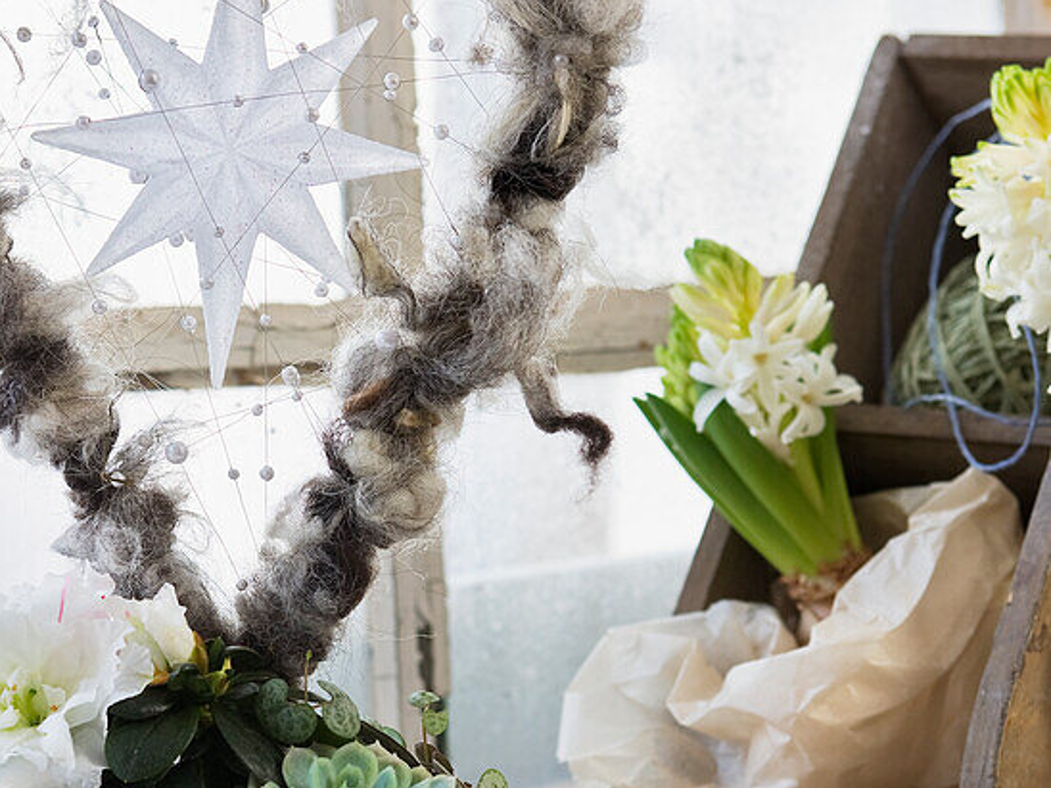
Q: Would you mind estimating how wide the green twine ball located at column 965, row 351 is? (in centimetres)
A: 5 centimetres, roughly.
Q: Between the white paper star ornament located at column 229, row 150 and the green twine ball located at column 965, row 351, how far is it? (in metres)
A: Roughly 0.31 metres in a straight line.
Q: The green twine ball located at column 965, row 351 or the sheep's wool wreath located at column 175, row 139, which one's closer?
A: The sheep's wool wreath is in front.
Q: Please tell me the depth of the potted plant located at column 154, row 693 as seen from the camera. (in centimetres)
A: Approximately 99 centimetres.
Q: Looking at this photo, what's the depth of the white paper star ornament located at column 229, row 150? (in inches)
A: Its depth is about 40 inches.
